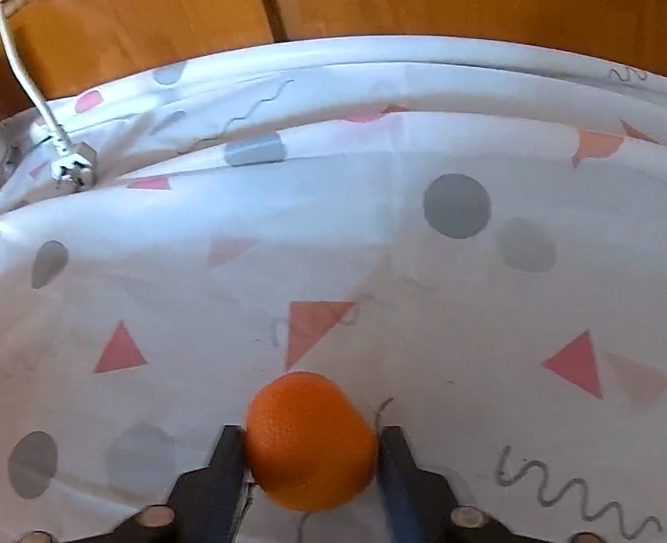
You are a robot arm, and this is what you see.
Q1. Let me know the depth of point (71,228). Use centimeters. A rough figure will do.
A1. Its depth is about 20 cm.

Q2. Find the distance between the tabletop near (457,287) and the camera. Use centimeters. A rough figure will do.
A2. 16 cm.

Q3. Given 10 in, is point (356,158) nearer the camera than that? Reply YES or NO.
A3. YES

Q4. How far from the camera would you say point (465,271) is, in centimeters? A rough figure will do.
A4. Its depth is about 16 cm.

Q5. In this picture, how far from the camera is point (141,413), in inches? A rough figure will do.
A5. Maybe 5 in.

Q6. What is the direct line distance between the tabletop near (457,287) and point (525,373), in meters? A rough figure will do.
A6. Roughly 0.04 m.

